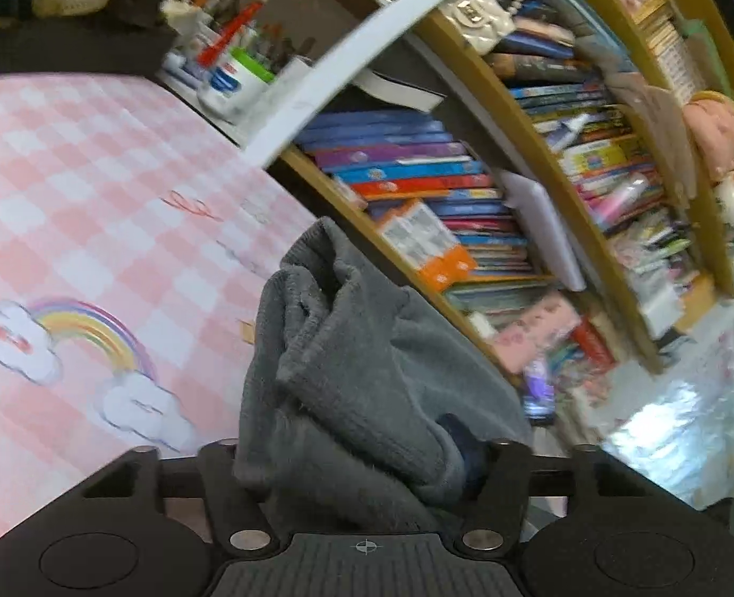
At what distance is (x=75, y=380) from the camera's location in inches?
4.67

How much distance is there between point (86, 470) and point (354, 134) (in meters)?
0.585

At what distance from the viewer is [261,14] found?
627 millimetres

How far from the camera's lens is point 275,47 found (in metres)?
0.611

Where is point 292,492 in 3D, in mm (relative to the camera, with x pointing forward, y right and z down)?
(75, -16, 40)

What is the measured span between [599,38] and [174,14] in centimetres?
66.4

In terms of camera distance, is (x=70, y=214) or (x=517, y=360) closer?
(x=70, y=214)

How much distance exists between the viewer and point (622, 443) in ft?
4.375

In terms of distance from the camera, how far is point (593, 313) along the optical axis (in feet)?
2.545

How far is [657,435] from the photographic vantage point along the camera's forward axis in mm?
1354

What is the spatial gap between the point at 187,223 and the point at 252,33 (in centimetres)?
48.9

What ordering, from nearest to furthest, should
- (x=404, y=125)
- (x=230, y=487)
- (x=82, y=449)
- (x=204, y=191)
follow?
1. (x=230, y=487)
2. (x=82, y=449)
3. (x=204, y=191)
4. (x=404, y=125)

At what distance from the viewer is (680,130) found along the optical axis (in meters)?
0.465

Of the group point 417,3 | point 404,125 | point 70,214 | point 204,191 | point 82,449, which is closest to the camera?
point 82,449

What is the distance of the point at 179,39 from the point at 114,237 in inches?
20.90

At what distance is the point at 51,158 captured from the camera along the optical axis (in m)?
0.180

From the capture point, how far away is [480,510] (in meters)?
0.067

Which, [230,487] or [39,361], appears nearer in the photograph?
[230,487]

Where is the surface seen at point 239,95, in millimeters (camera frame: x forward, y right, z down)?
(519, -189, -306)

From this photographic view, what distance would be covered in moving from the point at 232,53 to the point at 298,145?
0.188m

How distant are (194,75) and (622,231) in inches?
33.50

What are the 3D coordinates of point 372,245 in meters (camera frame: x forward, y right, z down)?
(0.620, 0.009, -0.083)

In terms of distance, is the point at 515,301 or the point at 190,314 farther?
the point at 515,301
